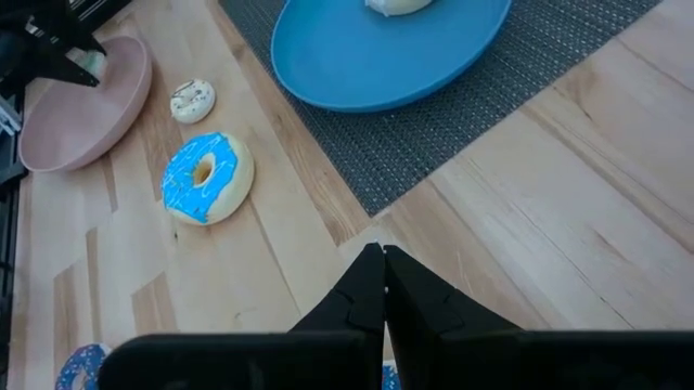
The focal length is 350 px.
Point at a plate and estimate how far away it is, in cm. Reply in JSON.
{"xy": [362, 61], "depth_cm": 30.0}
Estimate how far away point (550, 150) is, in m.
0.219
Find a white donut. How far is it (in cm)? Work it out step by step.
Pixel: (193, 98)
Endpoints: (175, 118), (209, 84)
Span in the image = sqrt((209 - 175)^2 + (118 - 84)^2) = 48 px
Physical span: about 4.9 cm
Distance = focal length * physical span / span in the image = 350 * 4.9 / 48 = 35.7 cm
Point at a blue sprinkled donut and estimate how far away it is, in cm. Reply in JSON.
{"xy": [85, 361], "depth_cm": 26.6}
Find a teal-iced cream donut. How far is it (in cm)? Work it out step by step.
Pixel: (208, 173)
Endpoints: (180, 219), (234, 138)
Span in the image = sqrt((234 - 180)^2 + (219 - 138)^2) = 97 px
Physical span: about 7.8 cm
Distance = focal length * physical span / span in the image = 350 * 7.8 / 97 = 28.1 cm
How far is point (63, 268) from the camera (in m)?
0.344
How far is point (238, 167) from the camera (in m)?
0.278
